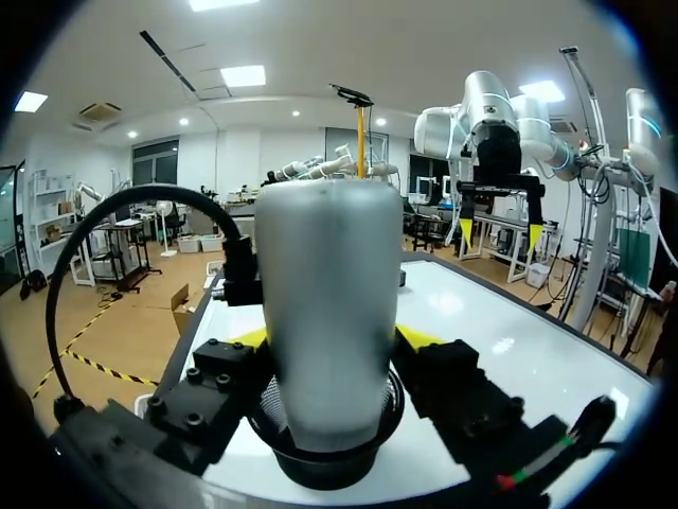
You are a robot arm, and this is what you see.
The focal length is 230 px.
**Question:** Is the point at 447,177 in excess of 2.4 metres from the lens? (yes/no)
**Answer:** yes

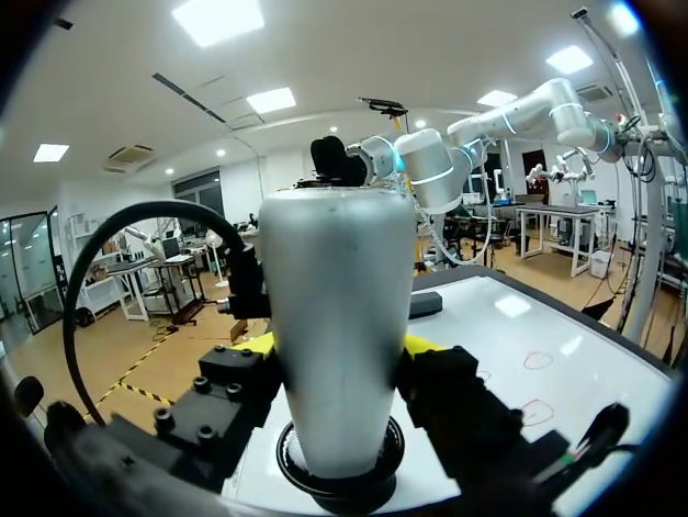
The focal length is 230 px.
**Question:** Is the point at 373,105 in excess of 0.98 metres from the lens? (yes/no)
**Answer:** yes

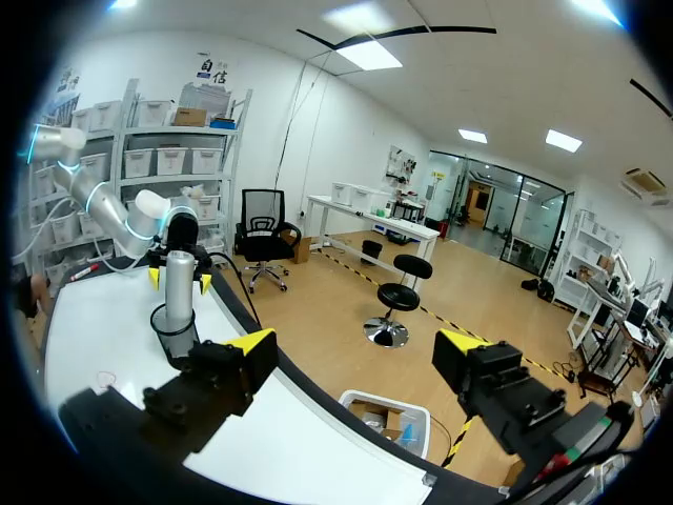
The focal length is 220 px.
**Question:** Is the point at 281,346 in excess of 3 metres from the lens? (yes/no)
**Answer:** no

